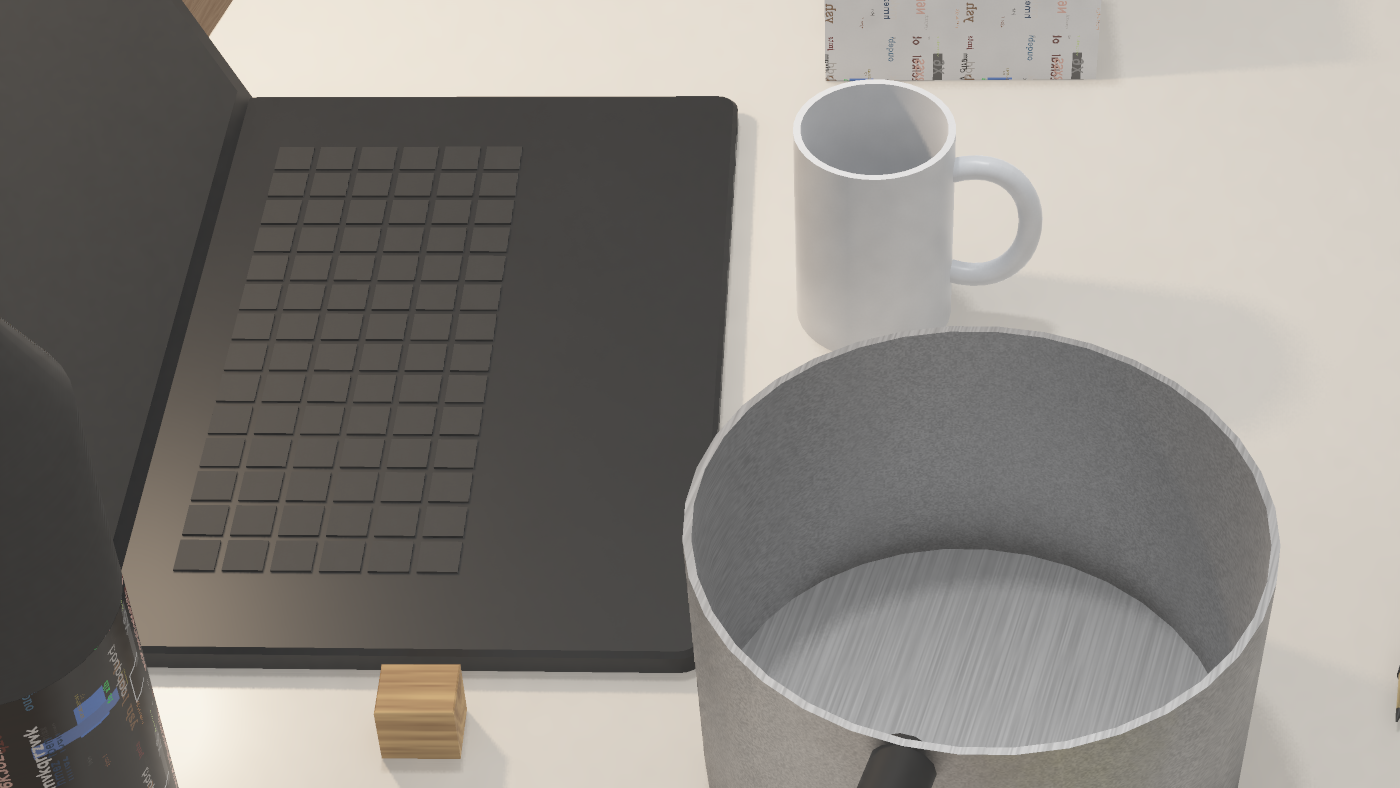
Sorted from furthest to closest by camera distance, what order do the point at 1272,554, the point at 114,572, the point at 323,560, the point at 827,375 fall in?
the point at 323,560 > the point at 827,375 > the point at 1272,554 > the point at 114,572

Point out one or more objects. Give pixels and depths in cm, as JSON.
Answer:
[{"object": "pot", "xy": [977, 573], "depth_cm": 107.6}, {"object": "block", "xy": [420, 711], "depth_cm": 100.7}]

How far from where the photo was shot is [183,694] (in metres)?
1.052

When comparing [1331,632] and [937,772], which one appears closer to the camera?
[937,772]

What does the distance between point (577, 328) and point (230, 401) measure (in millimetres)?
147

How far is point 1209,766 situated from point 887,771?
0.418 ft

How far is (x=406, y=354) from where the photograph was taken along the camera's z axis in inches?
45.99

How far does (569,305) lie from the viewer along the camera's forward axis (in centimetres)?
118.7

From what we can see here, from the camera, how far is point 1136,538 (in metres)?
1.044

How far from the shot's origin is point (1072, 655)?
104.3cm

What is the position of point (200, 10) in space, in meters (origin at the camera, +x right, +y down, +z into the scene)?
(-0.498, -0.382, 2.786)

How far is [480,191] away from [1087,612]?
352 mm

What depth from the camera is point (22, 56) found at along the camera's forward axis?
3.698 feet

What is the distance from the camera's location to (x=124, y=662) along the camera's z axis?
0.883 m

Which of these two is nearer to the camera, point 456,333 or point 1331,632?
point 1331,632

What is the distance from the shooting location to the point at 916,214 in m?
1.123

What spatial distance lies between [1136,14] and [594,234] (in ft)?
1.001

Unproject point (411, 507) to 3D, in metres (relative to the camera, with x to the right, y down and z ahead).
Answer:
(-0.114, 0.045, 1.101)
